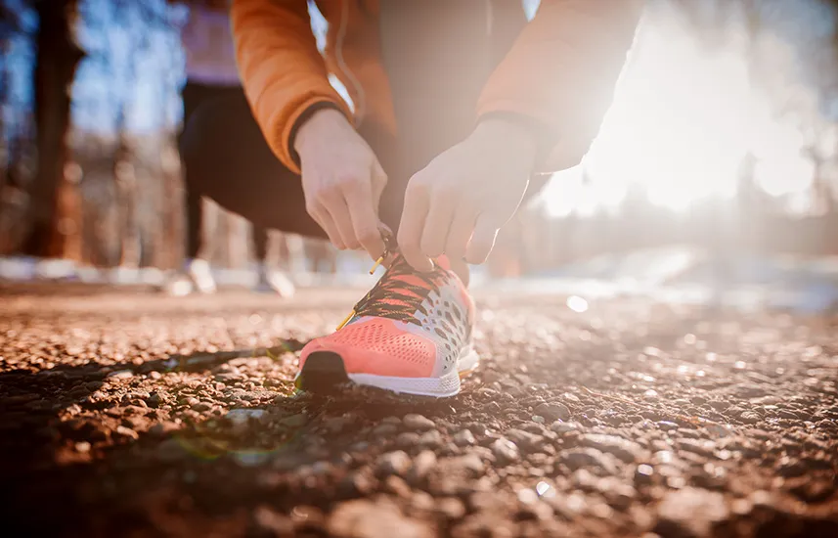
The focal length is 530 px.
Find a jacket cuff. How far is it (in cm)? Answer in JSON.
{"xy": [303, 120], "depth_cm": 49.2}
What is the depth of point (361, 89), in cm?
69.2
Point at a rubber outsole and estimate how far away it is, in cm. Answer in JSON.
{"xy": [337, 376], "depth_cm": 42.1}
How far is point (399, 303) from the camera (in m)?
0.487
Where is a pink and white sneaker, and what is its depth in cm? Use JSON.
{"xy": [399, 336], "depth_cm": 44.6}
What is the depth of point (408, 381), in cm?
42.7
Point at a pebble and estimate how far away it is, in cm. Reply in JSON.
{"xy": [614, 446], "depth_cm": 37.1}
